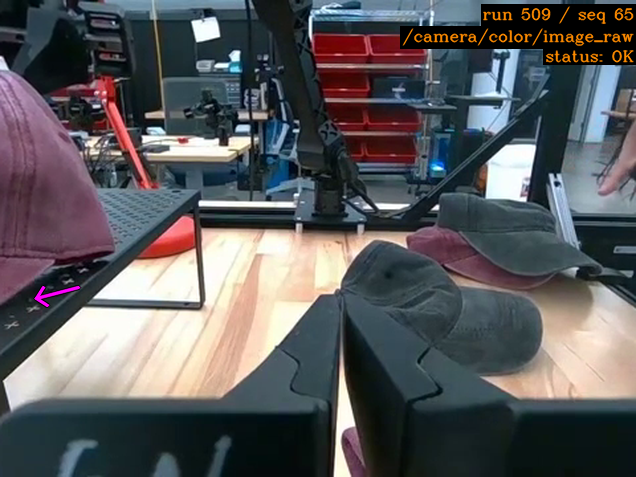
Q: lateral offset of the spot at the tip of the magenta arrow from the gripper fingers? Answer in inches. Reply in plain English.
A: Seen from the wrist camera, the spot at the tip of the magenta arrow is offset from the fingertips by 6.1 in to the left.
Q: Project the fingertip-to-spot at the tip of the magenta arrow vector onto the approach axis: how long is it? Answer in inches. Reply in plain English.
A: The approach-axis offset between the TCP and the spot at the tip of the magenta arrow is 4.2 in.
